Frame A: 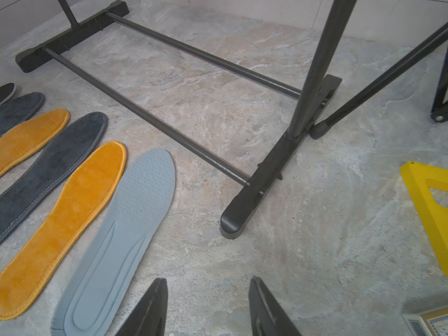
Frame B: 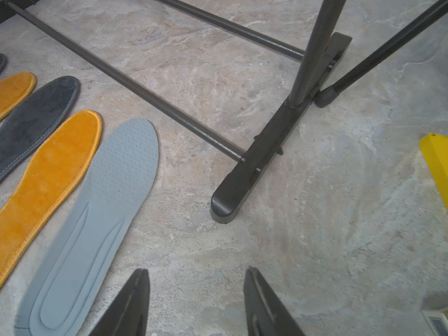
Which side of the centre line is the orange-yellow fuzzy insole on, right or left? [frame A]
Left
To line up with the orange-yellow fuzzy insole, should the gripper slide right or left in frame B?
Left
